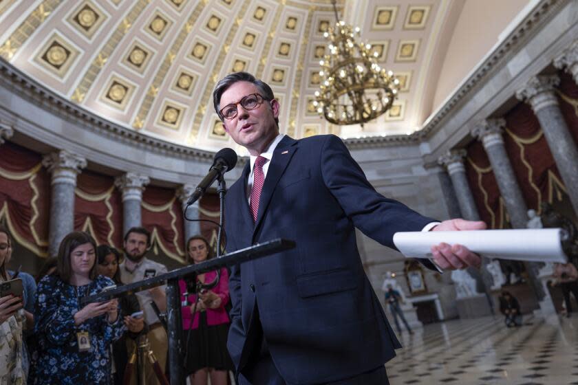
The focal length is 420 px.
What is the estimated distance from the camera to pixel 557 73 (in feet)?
38.7

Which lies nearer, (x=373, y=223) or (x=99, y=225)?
(x=373, y=223)

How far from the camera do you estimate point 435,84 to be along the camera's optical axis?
17.8m

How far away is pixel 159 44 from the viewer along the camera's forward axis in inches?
582

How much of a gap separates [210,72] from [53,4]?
231 inches

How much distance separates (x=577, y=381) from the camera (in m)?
4.06

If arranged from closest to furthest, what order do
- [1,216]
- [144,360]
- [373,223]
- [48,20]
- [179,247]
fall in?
[373,223], [144,360], [1,216], [48,20], [179,247]

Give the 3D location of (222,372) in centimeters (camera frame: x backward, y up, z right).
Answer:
(-418, -180, -66)

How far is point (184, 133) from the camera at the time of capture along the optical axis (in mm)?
16219

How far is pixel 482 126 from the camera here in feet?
46.4

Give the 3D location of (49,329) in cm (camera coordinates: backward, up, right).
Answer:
(-299, -98, -171)

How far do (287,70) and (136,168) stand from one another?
25.0 feet

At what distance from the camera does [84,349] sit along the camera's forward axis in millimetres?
3057

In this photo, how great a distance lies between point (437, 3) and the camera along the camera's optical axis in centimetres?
1620

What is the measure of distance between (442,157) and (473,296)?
5475 millimetres

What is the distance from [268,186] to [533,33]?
13.0 metres

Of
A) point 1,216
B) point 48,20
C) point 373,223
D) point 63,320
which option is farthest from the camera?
point 48,20

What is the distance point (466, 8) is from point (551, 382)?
48.7 feet

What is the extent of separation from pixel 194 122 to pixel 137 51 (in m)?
3.30

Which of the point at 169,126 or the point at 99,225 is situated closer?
the point at 99,225

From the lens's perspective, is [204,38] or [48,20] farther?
[204,38]

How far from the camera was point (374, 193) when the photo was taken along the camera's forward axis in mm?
1397

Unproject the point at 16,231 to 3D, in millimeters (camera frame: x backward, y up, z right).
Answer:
(-10180, -944, -6623)
